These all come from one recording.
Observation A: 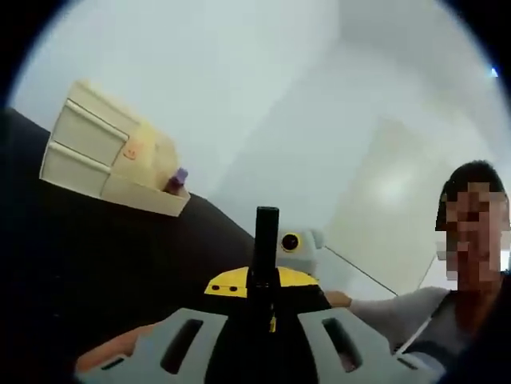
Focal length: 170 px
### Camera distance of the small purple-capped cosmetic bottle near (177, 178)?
Roughly 361 mm.

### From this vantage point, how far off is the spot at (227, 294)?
Roughly 76 mm.

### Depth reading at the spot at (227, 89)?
Roughly 521 mm.

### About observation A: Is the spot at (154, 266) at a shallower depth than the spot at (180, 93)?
Yes.

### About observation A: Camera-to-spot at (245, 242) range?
Roughly 567 mm.

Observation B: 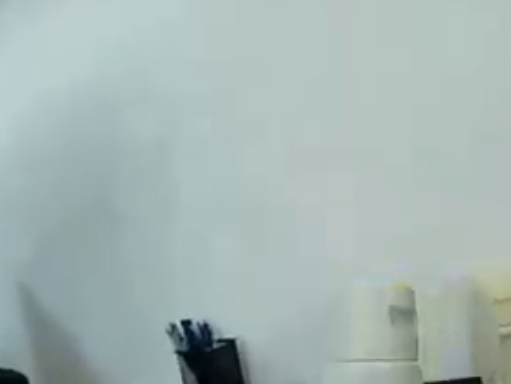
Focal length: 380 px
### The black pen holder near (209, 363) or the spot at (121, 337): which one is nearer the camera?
The black pen holder near (209, 363).

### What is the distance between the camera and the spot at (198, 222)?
Roughly 637 mm.

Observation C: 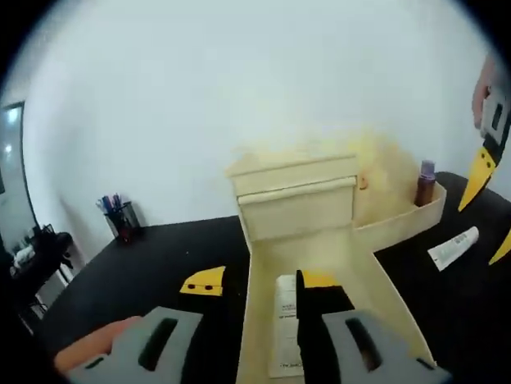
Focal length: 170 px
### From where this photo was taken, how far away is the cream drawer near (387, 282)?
Roughly 101 mm.

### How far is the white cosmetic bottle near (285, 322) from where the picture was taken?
Roughly 128 mm.

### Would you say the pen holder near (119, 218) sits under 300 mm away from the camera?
No.

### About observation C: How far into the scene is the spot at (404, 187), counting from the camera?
Roughly 238 mm.

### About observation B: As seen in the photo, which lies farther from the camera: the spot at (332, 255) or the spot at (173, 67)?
The spot at (173, 67).

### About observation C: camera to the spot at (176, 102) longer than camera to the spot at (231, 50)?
Yes.

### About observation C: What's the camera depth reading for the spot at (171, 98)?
Roughly 332 mm.

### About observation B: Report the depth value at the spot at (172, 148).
Roughly 683 mm.

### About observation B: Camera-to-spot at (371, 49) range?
Roughly 542 mm.

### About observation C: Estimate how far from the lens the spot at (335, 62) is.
Roughly 281 mm.

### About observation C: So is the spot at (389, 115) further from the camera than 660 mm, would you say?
No.

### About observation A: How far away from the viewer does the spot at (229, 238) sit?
Roughly 515 mm.

